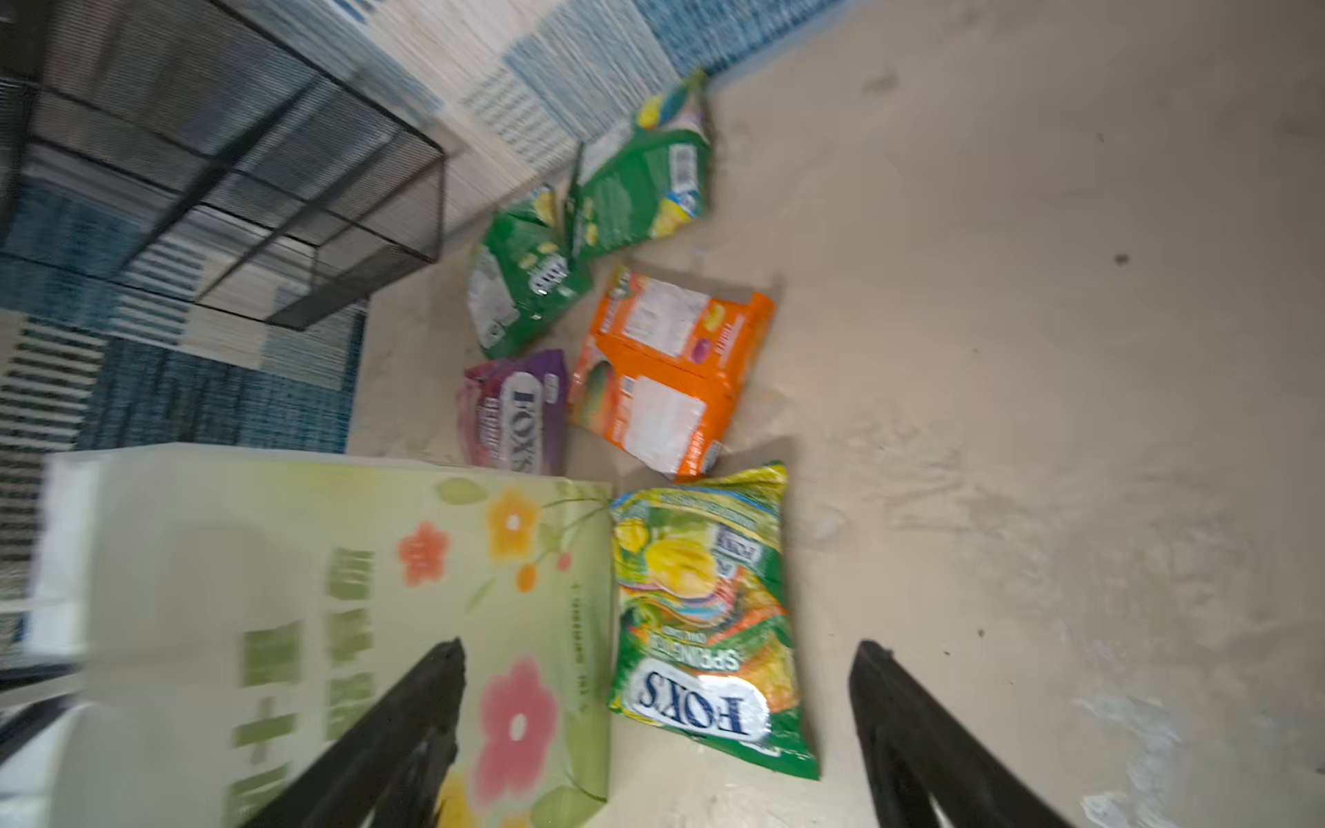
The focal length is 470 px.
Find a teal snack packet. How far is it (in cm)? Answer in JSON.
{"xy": [642, 170], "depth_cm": 38.6}
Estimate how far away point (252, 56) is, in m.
0.420
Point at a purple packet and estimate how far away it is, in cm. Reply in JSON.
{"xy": [513, 392], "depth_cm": 39.9}
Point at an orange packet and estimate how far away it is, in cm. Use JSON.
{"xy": [673, 343], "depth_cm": 33.7}
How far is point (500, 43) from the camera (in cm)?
41.7
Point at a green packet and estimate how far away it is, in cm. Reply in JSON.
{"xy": [706, 662], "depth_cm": 26.9}
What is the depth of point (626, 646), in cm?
32.0
